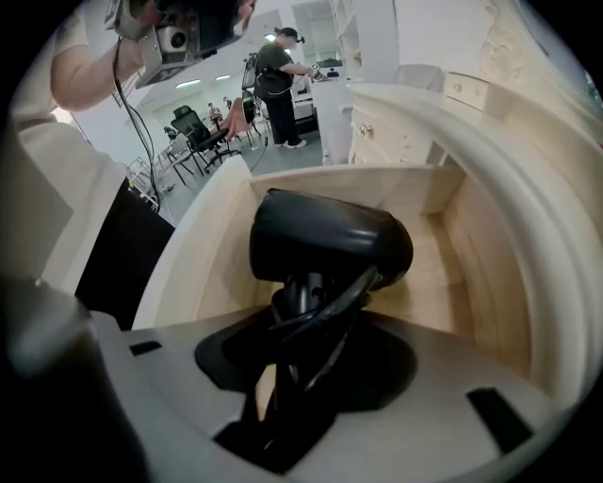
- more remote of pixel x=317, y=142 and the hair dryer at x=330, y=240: Pixel x=317, y=142.
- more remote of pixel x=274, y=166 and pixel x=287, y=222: Pixel x=274, y=166.
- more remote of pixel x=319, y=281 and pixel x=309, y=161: Pixel x=309, y=161.
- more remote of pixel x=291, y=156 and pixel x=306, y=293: Pixel x=291, y=156.
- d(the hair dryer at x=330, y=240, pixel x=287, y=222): 3.0 centimeters.
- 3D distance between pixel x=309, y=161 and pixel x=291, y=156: 29.3 centimeters.
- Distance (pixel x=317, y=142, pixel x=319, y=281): 203.0 centimeters.
